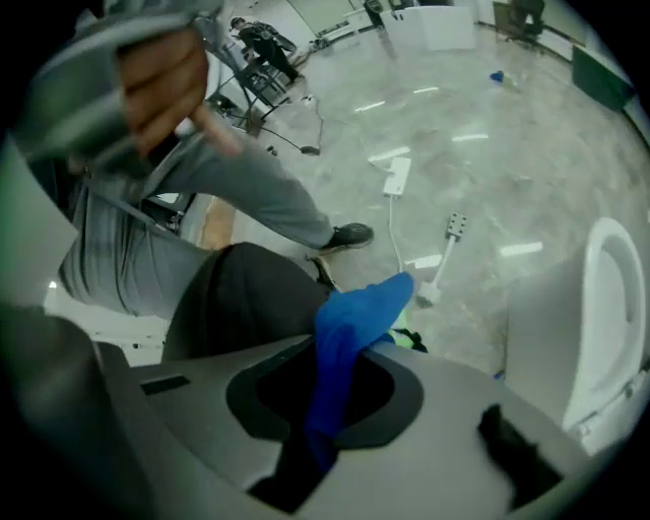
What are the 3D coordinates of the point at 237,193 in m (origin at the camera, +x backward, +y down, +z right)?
(-0.312, -0.158, -0.215)

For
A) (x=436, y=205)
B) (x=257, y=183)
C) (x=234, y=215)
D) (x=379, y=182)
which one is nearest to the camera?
(x=257, y=183)

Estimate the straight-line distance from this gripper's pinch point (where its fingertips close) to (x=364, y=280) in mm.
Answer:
563

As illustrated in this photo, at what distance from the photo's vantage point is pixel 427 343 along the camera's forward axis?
47.3cm

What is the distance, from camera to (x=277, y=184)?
0.352 metres

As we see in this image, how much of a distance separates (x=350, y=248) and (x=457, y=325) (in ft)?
1.761

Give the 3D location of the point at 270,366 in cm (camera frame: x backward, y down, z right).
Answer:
(-6.4, 5.2, -2.8)

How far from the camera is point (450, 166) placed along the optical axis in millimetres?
521

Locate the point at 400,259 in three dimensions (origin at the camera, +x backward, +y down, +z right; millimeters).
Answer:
(-584, -4, 289)

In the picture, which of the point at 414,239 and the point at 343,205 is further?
the point at 343,205

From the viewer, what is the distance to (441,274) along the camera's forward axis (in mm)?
494

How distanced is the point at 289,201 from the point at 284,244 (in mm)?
531

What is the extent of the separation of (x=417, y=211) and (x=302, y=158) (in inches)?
34.75

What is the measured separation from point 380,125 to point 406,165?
378 mm

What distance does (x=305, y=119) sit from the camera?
1.066 metres

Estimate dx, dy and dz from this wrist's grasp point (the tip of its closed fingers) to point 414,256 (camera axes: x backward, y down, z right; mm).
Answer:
(-452, -69, 346)

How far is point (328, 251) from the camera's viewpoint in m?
0.755

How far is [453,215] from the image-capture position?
48.6 centimetres

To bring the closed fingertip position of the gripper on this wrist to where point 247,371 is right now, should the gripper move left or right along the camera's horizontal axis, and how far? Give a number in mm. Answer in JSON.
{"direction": "left", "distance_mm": 31}

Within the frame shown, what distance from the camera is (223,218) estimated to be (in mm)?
1248

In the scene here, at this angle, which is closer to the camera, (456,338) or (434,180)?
(456,338)

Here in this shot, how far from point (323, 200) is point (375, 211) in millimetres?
309

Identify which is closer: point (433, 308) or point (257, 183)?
point (257, 183)

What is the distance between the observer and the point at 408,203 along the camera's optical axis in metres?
0.600

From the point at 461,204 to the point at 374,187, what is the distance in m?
0.399

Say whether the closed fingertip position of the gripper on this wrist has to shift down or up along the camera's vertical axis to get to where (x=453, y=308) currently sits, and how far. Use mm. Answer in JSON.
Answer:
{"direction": "down", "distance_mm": 120}

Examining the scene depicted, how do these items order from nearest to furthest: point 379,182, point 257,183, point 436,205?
point 257,183 < point 436,205 < point 379,182
